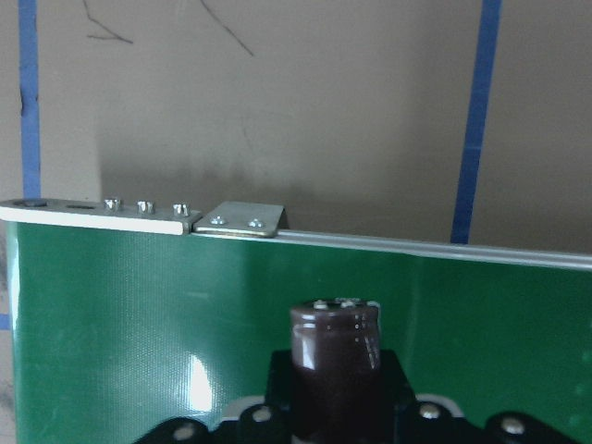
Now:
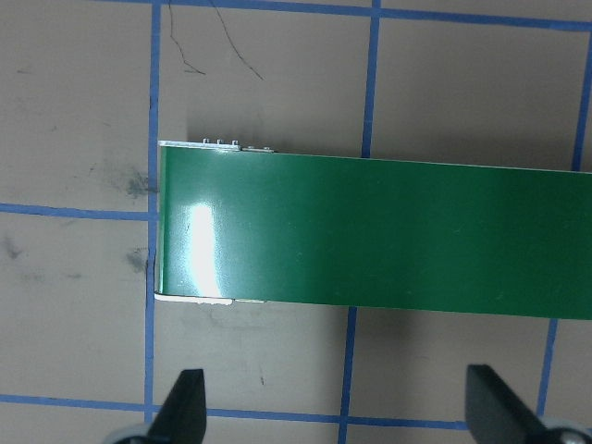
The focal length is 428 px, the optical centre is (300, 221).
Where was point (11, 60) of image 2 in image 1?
out of view
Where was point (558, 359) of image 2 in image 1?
out of view
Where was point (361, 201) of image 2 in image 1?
[476, 356]
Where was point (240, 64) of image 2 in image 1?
[205, 21]
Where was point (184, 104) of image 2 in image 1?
[91, 107]
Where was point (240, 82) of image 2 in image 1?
[205, 61]
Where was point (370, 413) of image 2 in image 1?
out of view
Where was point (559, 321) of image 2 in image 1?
out of view
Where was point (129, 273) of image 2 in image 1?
[2, 421]
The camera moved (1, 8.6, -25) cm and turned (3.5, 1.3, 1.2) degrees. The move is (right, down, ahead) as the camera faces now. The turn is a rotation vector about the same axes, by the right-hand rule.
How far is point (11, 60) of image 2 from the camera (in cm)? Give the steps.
Same point in image 1: out of view, so can't triangulate
Depth ≈ 47.8 cm
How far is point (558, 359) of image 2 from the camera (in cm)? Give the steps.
Same point in image 1: out of view, so can't triangulate
Depth ≈ 51.6 cm
